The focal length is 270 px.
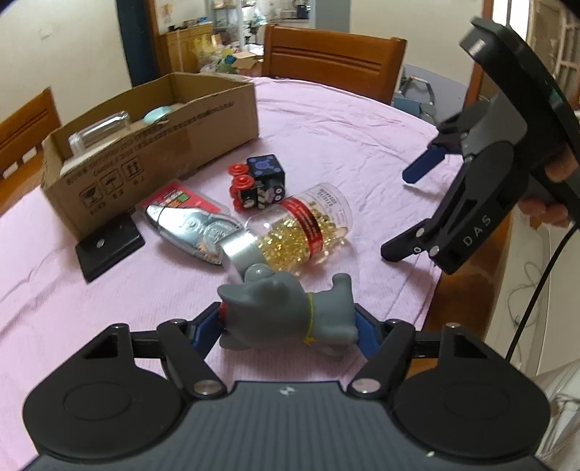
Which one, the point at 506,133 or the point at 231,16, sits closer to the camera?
the point at 506,133

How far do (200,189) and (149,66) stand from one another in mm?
4204

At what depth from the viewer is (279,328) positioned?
124 mm

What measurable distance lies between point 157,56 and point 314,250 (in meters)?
4.28

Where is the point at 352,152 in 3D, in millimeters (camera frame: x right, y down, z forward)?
(80, -112, 311)

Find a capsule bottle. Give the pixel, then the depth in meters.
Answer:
(301, 232), 0.173 meters

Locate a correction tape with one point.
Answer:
[191,232]

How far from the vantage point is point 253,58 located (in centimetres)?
277.0

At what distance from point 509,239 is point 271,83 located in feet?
1.68

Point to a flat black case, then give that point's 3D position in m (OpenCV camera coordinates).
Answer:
[109,246], at (-0.160, 0.002, 0.206)

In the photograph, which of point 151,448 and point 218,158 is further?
point 218,158

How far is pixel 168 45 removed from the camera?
2.63m

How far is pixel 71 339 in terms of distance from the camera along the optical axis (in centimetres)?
15.4

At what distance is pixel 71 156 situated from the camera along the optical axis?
329 mm

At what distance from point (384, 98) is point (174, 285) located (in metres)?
0.54

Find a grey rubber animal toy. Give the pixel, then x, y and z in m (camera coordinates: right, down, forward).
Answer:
(286, 311), at (0.000, 0.032, 0.124)

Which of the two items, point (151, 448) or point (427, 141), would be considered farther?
point (427, 141)

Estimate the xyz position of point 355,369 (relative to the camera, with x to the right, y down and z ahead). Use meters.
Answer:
(0.042, 0.077, 0.150)

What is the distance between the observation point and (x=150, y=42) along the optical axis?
272.2 cm

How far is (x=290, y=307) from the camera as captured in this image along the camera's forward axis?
12.5 cm

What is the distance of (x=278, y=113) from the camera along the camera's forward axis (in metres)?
0.38
